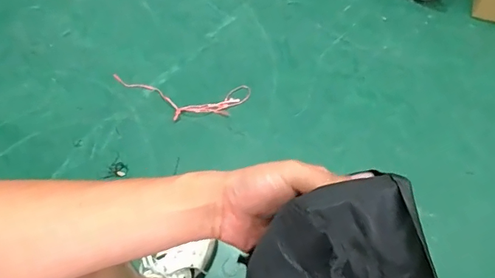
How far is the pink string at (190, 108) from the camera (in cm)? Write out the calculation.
Edges: (113, 76), (251, 88)
True size ≈ 36.9 cm
Size in pixels = √((251 - 113)² + (88 - 76)²) = 139 px
Focal length ≈ 450 px
Distance = focal length · true size / size in pixels = 450 · 36.9 / 139 = 119.5 cm
